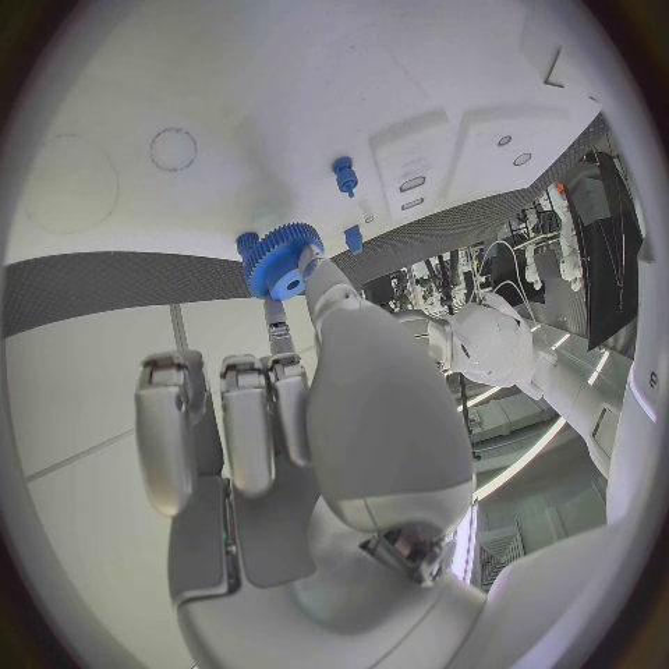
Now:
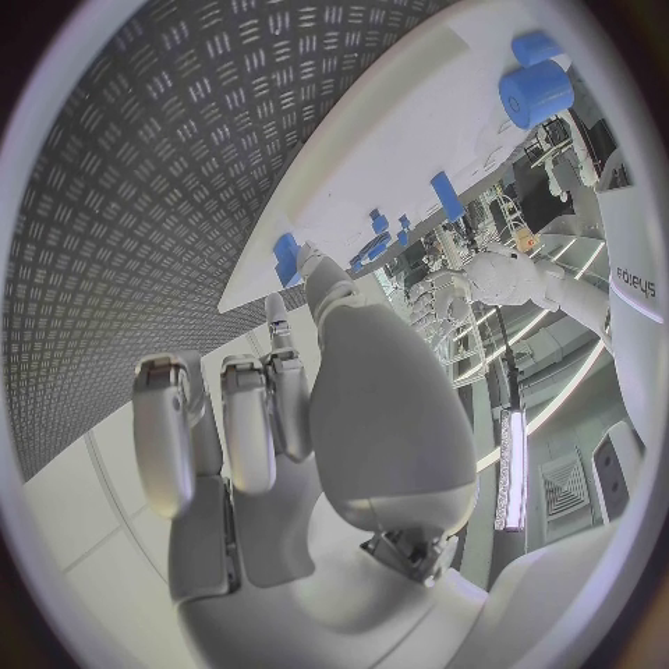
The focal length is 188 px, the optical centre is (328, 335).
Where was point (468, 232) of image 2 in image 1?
[445, 285]
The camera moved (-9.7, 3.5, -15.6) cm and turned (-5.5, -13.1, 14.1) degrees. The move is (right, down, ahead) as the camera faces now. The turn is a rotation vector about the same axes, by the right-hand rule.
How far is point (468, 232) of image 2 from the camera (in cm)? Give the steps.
Match in image 1: (445, 285)
Lens distortion: too large to triangulate
Estimated depth ≈ 69.0 cm
